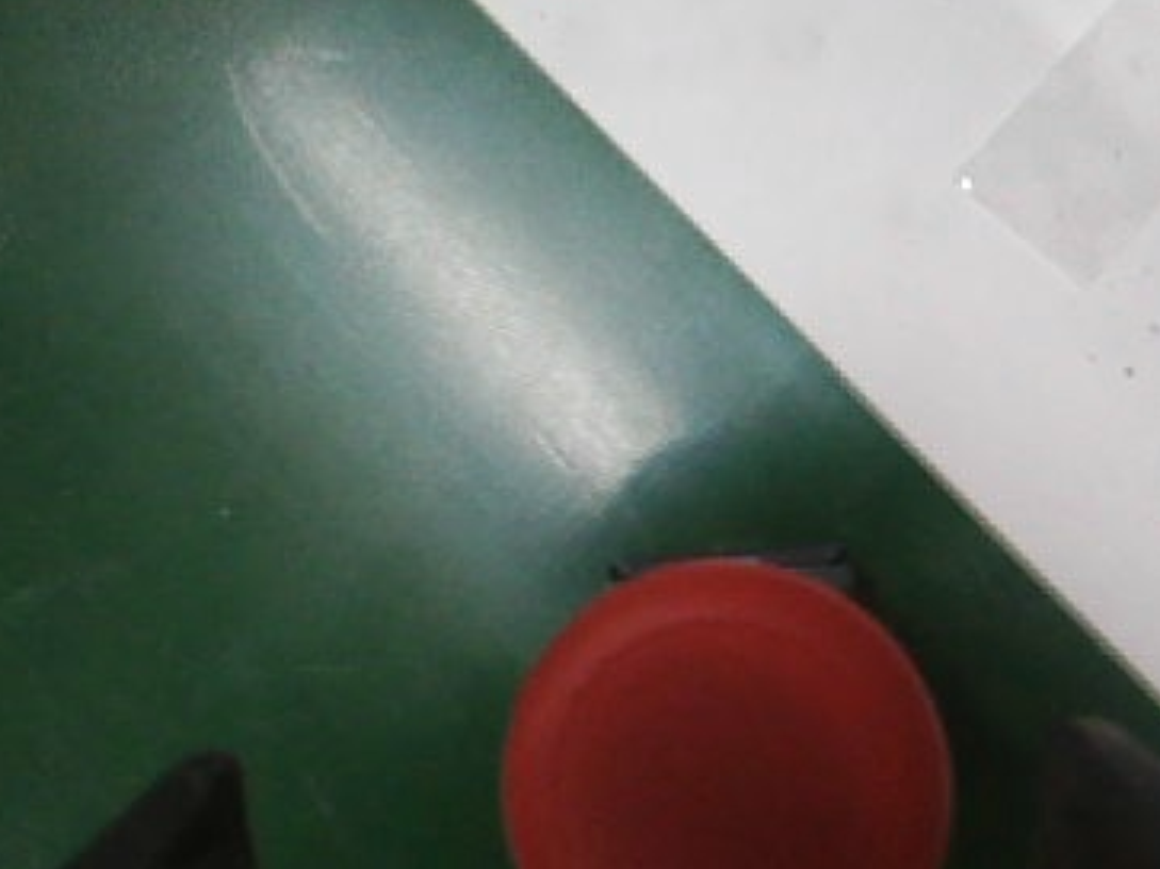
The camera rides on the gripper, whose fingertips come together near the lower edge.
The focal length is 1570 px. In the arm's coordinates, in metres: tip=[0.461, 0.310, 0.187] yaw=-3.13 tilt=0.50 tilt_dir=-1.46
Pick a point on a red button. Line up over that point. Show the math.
Red button: pixel (723, 774)
Where the gripper would land: (681, 837)
Offset right in the picture ~ 0.004 m
Offset up in the picture ~ 0.005 m
Picture right, in the arm's axes = (cos(yaw), sin(yaw)) = (cos(-3.13), sin(-3.13)) = (-1.000, -0.012)
Picture up, in the arm's axes = (-sin(yaw), cos(yaw)) = (0.012, -1.000)
Move = offset right * picture right + offset up * picture up = 0.004 * (-1.000, -0.012) + 0.005 * (0.012, -1.000) = (-0.004, -0.005) m
Goal = tip + move = (0.461, 0.310) + (-0.004, -0.005) = (0.457, 0.305) m
Length of the move = sqrt((-0.004)**2 + (-0.005)**2) = 0.006 m
Lined up already (within 0.02 m)? 0.006 < 0.02, so yes
